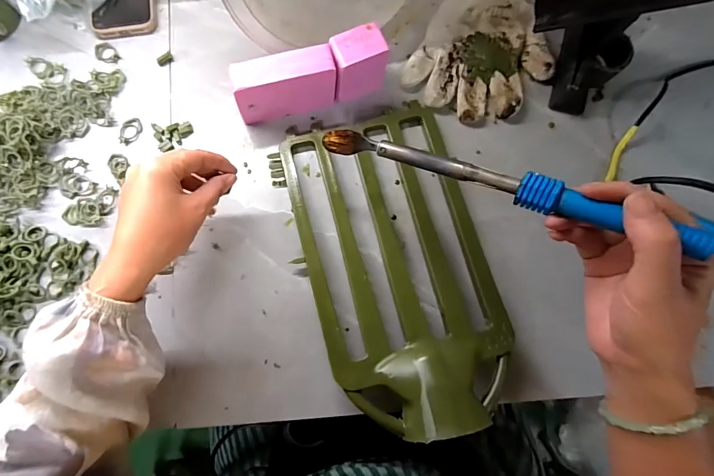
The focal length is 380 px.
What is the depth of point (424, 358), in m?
0.342
